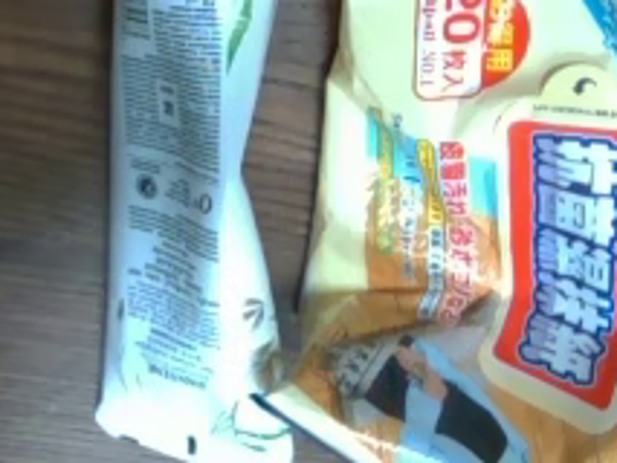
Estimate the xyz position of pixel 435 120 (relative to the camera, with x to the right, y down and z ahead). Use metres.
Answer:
(0.038, -0.034, 0.291)

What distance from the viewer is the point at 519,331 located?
314 millimetres

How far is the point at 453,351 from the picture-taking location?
1.020 ft

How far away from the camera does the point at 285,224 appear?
32.9 cm

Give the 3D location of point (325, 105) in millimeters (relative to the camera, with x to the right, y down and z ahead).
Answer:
(5, -40, 299)

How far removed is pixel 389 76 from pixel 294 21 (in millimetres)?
40

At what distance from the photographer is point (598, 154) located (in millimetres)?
277

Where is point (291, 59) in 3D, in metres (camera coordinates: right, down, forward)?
(-0.006, -0.057, 0.308)

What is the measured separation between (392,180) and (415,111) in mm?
29

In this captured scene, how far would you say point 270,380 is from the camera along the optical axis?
29.8 cm

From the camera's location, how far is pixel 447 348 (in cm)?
31.0

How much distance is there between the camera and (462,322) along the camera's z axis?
0.323m

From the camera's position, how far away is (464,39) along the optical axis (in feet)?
0.920

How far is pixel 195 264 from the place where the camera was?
28.3 cm
